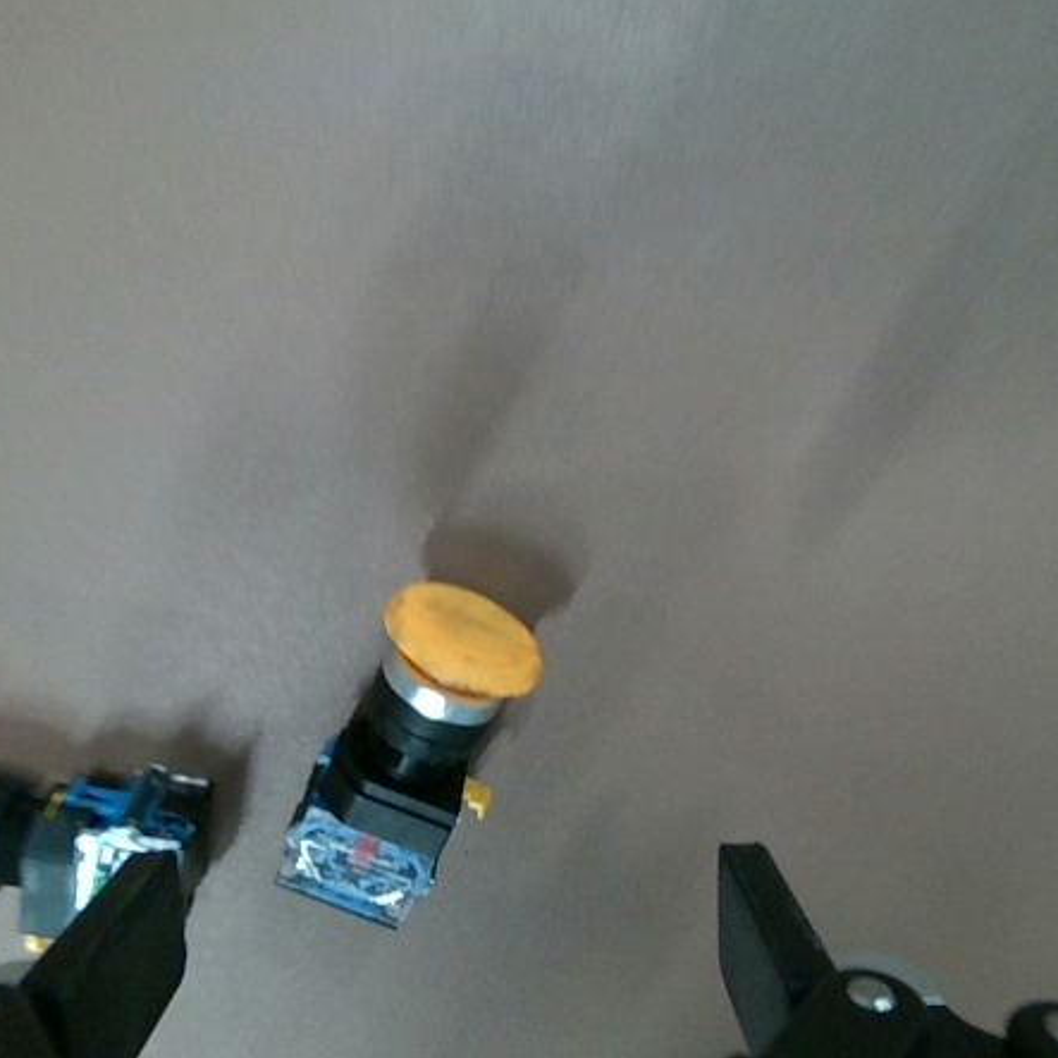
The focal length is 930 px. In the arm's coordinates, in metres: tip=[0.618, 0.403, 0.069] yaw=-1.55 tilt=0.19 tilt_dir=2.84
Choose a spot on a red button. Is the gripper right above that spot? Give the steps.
Red button: pixel (3, 827)
Going straight down, the gripper lands at: (473, 734)
Error right in the image ≈ -0.117 m
Error up in the image ≈ -0.029 m
Image right, in the arm's axes = (cos(yaw), sin(yaw)) = (cos(-1.55), sin(-1.55)) = (0.021, -1.000)
Image up, in the arm's axes = (-sin(yaw), cos(yaw)) = (1.000, 0.021)
Move = error right × image right + error up × image up = -0.117 × (0.021, -1.000) + (-0.029) × (1.000, 0.021) = (-0.031, 0.116) m
Target = tip + move = (0.618, 0.403) + (-0.031, 0.116) = (0.587, 0.519) m
Length of the move = √((-0.031)² + 0.116²) = 0.120 m
Lined up (within 0.02 m)? 0.120 ≥ 0.02, so no
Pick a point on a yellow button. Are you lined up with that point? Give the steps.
Yellow button: pixel (411, 741)
Going straight down, the gripper lands at: (473, 734)
Error right in the image ≈ -0.014 m
Error up in the image ≈ -0.002 m
Image right, in the arm's axes = (cos(yaw), sin(yaw)) = (cos(-1.55), sin(-1.55)) = (0.021, -1.000)
Image up, in the arm's axes = (-sin(yaw), cos(yaw)) = (1.000, 0.021)
Move = error right × image right + error up × image up = -0.014 × (0.021, -1.000) + (-0.002) × (1.000, 0.021) = (-0.002, 0.014) m
Target = tip + move = (0.618, 0.403) + (-0.002, 0.014) = (0.616, 0.417) m
Length of the move = √((-0.002)² + 0.014²) = 0.014 m
Lined up (within 0.02 m)? 0.014 < 0.02, so yes
